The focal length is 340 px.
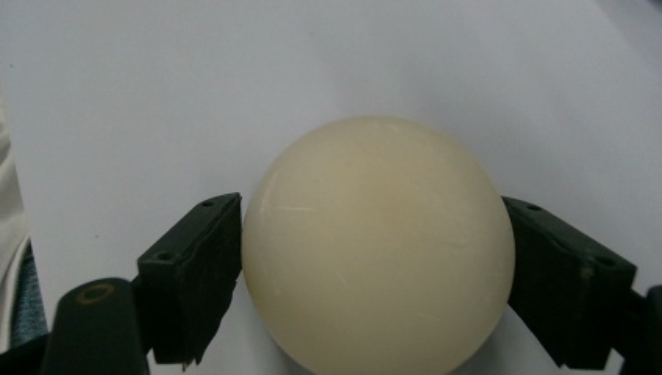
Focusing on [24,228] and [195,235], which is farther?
[24,228]

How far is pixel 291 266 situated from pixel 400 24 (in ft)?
0.349

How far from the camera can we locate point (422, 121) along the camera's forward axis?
0.120 m

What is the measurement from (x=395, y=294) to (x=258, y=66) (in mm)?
101

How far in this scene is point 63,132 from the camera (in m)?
0.126

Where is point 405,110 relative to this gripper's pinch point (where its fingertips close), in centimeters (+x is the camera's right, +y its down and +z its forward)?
(1.8, -3.6, 0.9)

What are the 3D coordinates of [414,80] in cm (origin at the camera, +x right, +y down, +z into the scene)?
(3.1, -4.0, 12.4)

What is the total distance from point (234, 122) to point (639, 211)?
139 mm

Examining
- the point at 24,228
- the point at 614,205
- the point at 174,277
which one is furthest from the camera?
the point at 24,228

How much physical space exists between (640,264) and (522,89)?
67mm

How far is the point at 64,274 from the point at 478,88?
15.7 centimetres

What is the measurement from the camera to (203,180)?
11.9cm

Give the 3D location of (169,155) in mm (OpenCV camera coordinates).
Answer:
(-58, -12, 122)

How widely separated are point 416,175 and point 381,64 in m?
0.069

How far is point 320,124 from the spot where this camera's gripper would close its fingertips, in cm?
3.5

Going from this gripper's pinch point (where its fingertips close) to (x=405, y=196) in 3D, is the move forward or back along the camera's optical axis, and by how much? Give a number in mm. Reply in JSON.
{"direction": "back", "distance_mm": 41}

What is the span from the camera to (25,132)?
12.7 cm

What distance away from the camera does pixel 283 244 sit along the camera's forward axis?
7.1cm

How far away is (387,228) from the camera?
6.9cm

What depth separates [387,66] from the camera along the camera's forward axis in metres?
0.126

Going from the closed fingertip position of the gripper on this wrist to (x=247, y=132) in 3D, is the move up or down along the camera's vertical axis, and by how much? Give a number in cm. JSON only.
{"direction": "up", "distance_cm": 2.9}

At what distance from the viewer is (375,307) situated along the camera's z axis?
6.5 cm

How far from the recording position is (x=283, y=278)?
69 millimetres

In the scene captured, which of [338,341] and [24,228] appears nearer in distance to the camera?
[338,341]

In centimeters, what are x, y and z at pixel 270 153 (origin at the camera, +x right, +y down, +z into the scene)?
(-2.1, -1.2, 12.0)

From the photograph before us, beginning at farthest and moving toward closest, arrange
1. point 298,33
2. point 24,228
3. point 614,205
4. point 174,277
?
1. point 24,228
2. point 298,33
3. point 614,205
4. point 174,277

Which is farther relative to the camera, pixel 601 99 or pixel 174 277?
pixel 601 99
